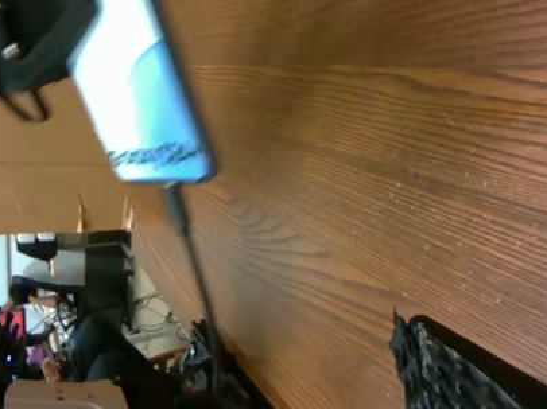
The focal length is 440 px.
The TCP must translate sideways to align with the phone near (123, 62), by 37 mm to the left.
